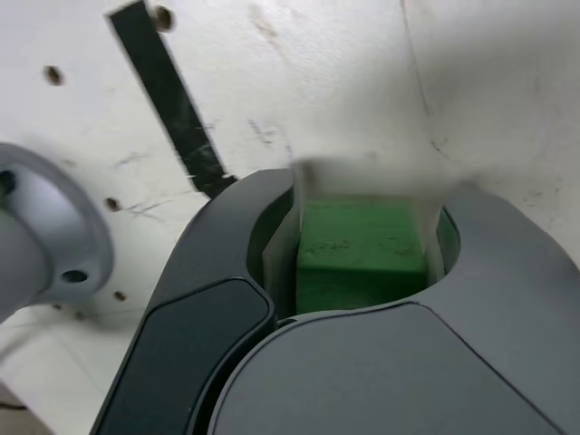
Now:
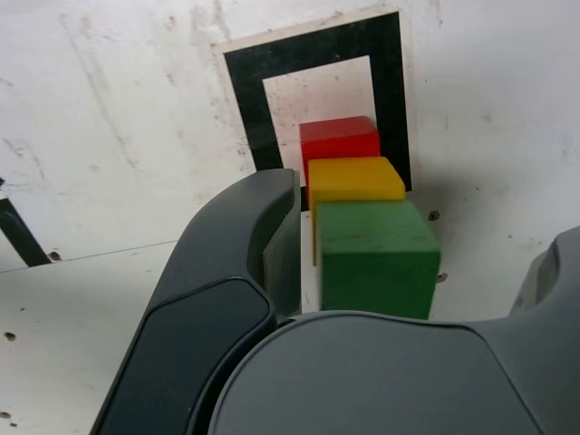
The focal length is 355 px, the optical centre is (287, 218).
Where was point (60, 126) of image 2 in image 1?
[330, 75]
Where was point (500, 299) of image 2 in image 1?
out of view
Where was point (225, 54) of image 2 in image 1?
out of view
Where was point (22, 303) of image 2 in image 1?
hidden
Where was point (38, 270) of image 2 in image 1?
hidden
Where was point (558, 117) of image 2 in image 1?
out of view
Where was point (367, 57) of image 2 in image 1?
out of view
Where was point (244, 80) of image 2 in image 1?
out of view
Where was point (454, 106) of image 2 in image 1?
out of view
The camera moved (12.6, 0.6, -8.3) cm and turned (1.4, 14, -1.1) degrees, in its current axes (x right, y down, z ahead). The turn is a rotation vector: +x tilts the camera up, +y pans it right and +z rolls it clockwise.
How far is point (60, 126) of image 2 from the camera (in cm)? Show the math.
In image 1: (330, 75)
Lens distortion: small
Without the rotation = (330, 75) rotated by (-1.4, -14, 1.1) degrees = (245, 85)
Disparity in x = 245 - 60 = 185 px
Pixels from centre = 245 - 287 = -42 px
Depth = (focal length * move right - pixels from centre * move ahead) / disparity = (355 * 12.6 - (-42) * (-8.3)) / 185 = (4473 - 348.6) / 185 = 4124.4 / 185 = 22.3 cm
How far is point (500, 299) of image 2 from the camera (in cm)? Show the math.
In image 1: out of view, so can't triangulate
Estimated depth: about 27.8 cm
